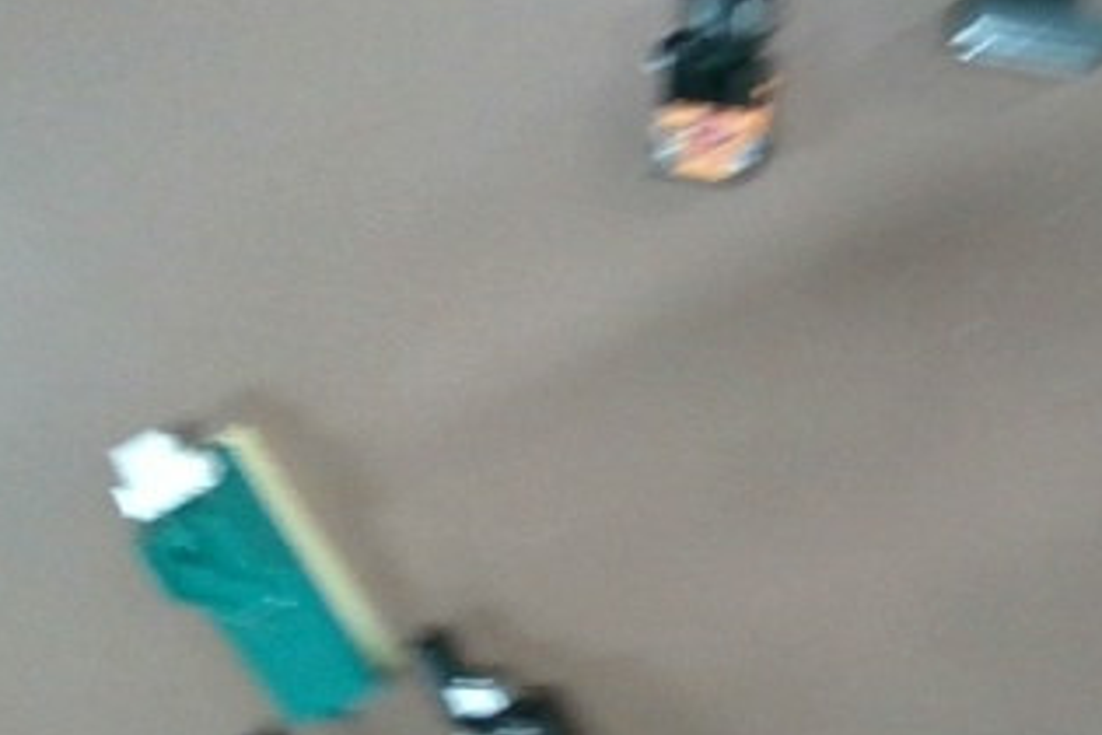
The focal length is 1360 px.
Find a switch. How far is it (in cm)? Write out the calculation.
Position in the image: (260, 572)
Edges: (156, 431), (346, 708)
Apparent size = sqrt((346 - 156)**2 + (708 - 431)**2) = 336 px
Physical size ~ 13.4 cm
Distance = focal length * physical size / apparent size = 1360 * 13.4 / 336 = 54.2 cm
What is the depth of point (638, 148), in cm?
48.3
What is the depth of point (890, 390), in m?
0.497
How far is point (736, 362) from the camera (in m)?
0.503
